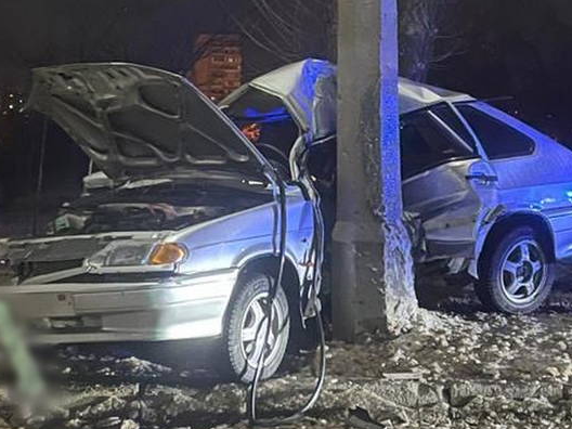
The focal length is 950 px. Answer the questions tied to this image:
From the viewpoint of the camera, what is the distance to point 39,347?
5.98 meters

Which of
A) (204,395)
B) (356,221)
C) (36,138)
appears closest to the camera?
(204,395)

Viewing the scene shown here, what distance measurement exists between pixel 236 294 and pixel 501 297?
2.79m

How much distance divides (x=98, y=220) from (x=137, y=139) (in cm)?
71

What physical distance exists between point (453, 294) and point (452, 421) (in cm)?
337

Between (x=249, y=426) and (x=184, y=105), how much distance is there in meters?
2.14

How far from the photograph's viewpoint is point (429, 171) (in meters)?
7.72

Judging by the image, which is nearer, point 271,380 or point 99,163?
point 271,380

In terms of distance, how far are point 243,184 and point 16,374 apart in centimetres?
196

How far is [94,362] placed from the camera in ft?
21.2

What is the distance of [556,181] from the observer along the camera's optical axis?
821 cm

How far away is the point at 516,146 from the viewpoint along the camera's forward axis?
814 cm

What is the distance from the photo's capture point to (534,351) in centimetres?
668

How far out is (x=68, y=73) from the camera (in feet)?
21.0

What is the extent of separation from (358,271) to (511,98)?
8.87 ft

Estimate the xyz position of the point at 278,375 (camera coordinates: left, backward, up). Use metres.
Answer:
(0.05, -6.23, -1.06)

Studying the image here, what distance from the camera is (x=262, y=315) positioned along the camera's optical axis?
20.4ft

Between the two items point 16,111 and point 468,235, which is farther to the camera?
point 16,111

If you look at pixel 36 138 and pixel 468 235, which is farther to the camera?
pixel 36 138

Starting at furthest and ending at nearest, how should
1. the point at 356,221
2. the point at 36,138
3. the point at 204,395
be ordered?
the point at 36,138 → the point at 356,221 → the point at 204,395

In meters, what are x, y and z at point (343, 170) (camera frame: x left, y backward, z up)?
(-0.42, -6.99, 0.32)

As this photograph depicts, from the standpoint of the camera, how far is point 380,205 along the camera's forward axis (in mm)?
6926

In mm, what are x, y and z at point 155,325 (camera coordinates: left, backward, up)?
(772, -5569, -656)
